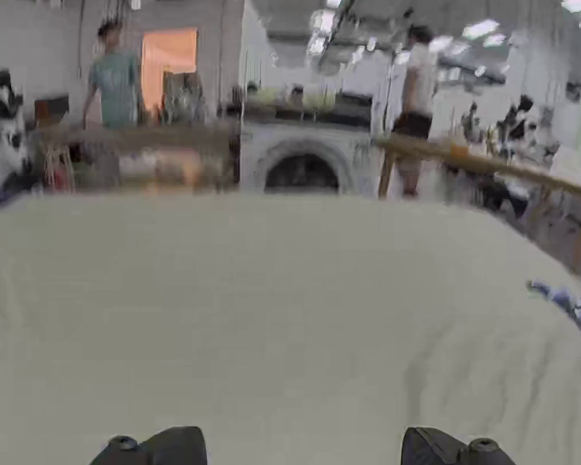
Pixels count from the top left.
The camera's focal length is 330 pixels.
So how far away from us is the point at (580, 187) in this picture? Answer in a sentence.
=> The point at (580, 187) appears at a camera distance of 1.467 metres.
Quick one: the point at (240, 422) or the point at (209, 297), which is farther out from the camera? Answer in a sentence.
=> Of the point at (209, 297) and the point at (240, 422), the one sitting further away is the point at (209, 297).
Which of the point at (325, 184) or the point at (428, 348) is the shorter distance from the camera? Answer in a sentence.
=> The point at (325, 184) and the point at (428, 348) differ in depth, and the closer of them is the point at (428, 348).
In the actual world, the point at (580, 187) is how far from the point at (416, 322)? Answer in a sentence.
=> The straight-line distance between the point at (580, 187) and the point at (416, 322) is 1.933 metres.
